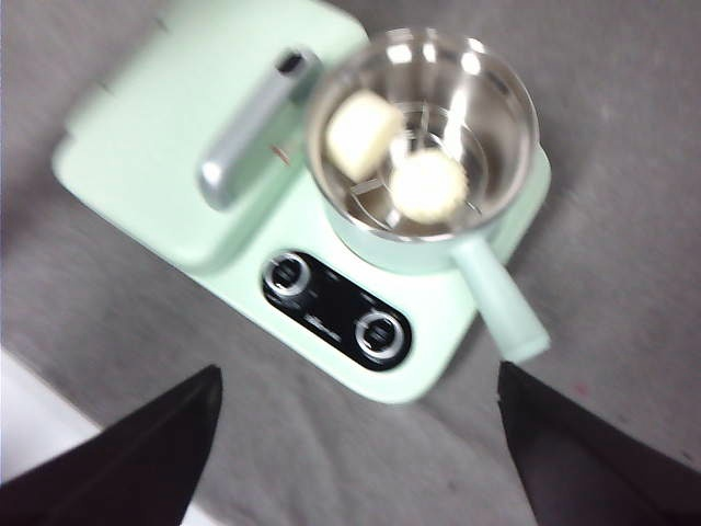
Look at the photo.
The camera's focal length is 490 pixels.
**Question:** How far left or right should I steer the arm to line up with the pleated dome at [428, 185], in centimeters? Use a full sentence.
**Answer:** To be in line with the pleated dome at [428, 185], the fingertips should slide 4.8 cm right.

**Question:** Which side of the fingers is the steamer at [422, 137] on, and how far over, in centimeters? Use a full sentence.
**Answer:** In the left-right direction, the steamer at [422, 137] is displaced from the claw by 4.8 cm right.

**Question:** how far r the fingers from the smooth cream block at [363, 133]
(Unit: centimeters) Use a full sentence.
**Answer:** The separation between the fingertips and the smooth cream block at [363, 133] measures 25.6 cm.

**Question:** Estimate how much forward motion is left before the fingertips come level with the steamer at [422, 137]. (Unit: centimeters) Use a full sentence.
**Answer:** Along where the gripper points, the separation between its tips and the steamer at [422, 137] is 28.7 cm.

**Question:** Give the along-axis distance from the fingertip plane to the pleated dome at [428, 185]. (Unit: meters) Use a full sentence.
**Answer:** Counting only the direction the gripper points, the pleated dome at [428, 185] is ahead of the jaw tips by 0.233 m.

